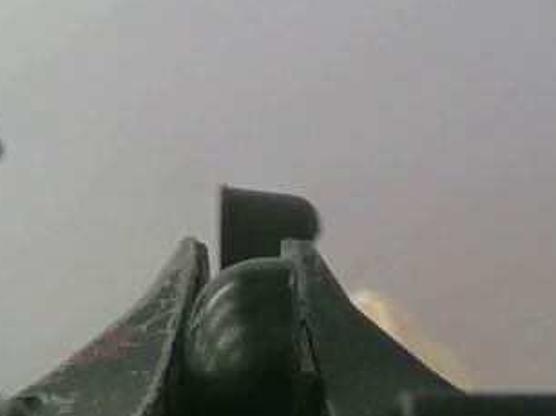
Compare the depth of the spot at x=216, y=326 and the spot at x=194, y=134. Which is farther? spot at x=194, y=134
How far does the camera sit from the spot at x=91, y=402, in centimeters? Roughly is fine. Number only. 8
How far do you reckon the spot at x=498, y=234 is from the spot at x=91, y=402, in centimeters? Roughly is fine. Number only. 67
